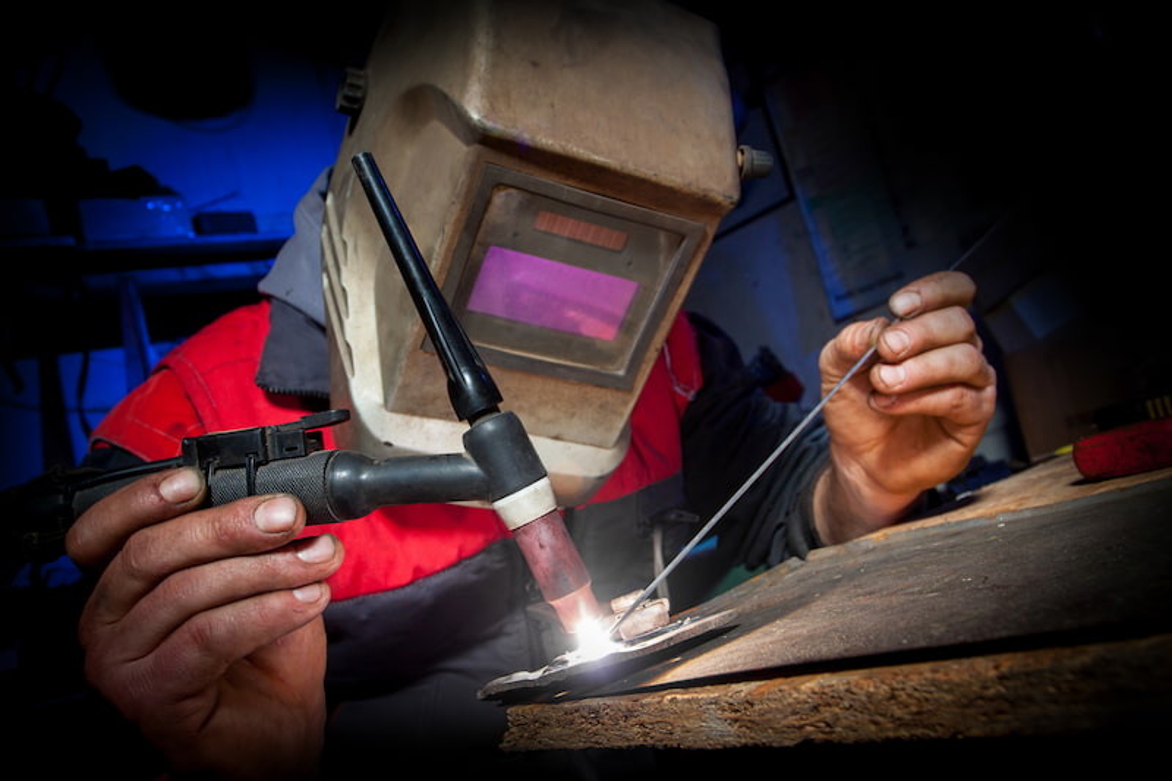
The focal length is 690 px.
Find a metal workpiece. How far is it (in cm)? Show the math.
Location: (605, 661)
Edges: (479, 696), (734, 614)
Size in pixels = √((734 − 479)² + (696 − 614)²) = 268 px
Physical size ≈ 10.1 cm
Distance = focal length × physical size / size in pixels = 690 × 10.1 / 268 = 26.0 cm
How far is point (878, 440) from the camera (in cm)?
49.5
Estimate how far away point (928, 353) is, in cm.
40.3
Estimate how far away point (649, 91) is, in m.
0.359
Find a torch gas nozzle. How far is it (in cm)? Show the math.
Location: (558, 570)
Edges: (535, 520), (583, 624)
Size in pixels = √((583 − 535)² + (624 − 520)²) = 115 px
Physical size ≈ 4.9 cm
Distance = focal length × physical size / size in pixels = 690 × 4.9 / 115 = 29.4 cm
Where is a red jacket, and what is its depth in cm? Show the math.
Location: (400, 529)
Edges: (106, 419), (673, 472)
Size in pixels = √((673 − 106)² + (472 − 419)²) = 569 px
Physical size ≈ 42.8 cm
Distance = focal length × physical size / size in pixels = 690 × 42.8 / 569 = 51.9 cm
